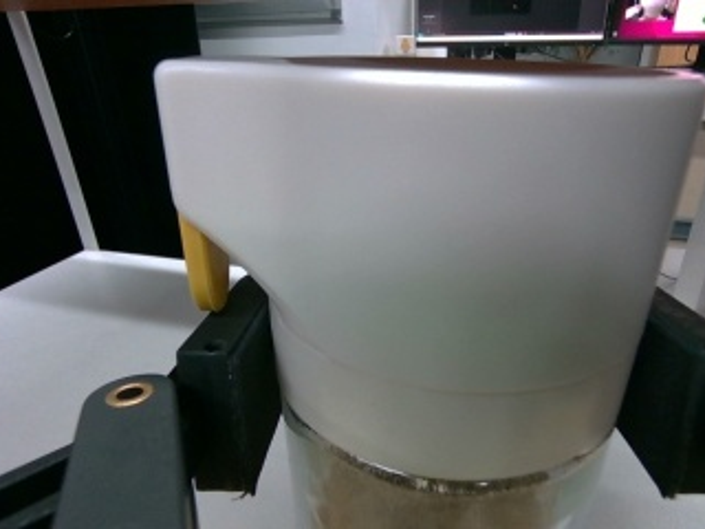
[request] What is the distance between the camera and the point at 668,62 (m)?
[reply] About 1.357 metres
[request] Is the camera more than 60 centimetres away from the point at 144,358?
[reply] No
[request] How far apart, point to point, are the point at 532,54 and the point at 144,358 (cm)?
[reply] About 156.0 centimetres
